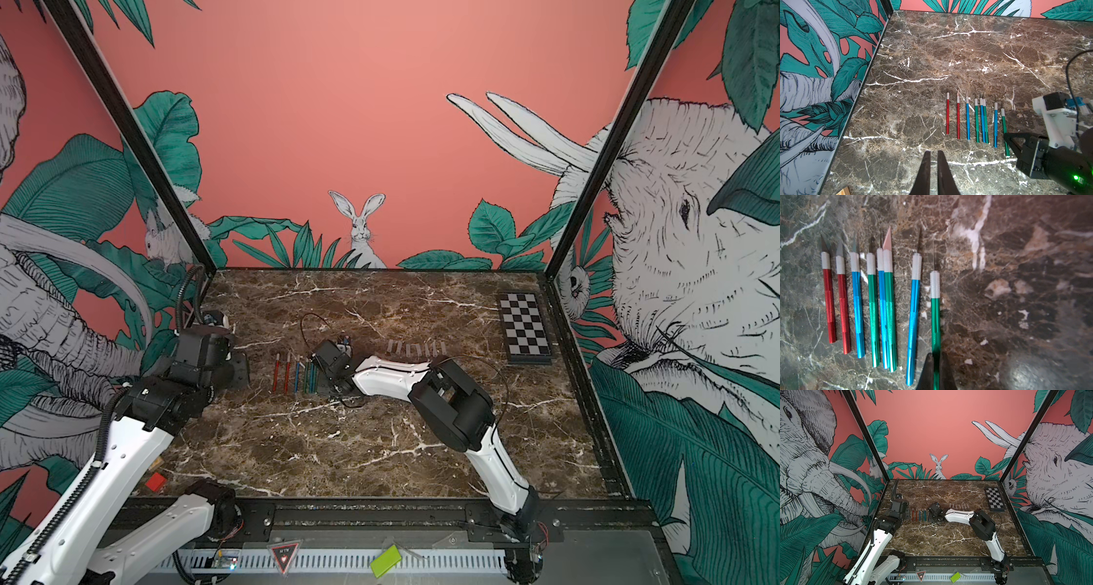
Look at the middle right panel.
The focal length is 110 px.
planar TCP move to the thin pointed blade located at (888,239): 1.9 inches to the left and 3.4 inches up
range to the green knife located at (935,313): 3.7 inches
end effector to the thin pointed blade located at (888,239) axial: 2.3 inches
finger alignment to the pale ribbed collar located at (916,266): 0.7 inches to the left and 2.6 inches up
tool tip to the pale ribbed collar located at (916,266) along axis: 1.3 inches
